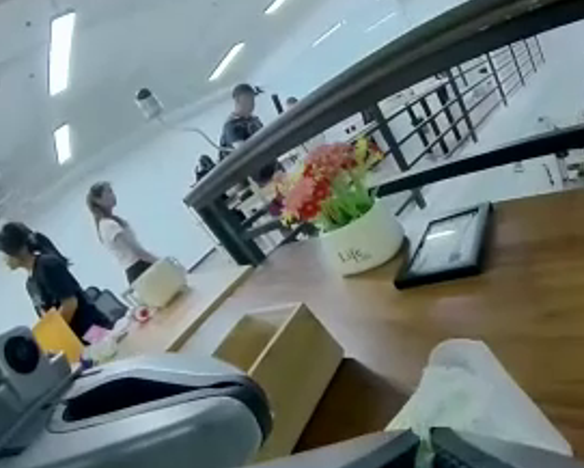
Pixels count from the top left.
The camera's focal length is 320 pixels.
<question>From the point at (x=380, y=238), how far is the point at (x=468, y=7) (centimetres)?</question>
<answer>About 35.2 centimetres.</answer>
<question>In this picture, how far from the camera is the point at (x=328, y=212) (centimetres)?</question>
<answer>About 47.3 centimetres.</answer>
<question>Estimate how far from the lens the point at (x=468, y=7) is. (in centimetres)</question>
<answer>About 36.2 centimetres.</answer>
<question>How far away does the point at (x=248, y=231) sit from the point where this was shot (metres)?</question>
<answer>About 1.275 metres.</answer>
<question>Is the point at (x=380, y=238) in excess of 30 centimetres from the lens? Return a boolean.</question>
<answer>True</answer>
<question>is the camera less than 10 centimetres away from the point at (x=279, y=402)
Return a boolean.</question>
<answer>False</answer>
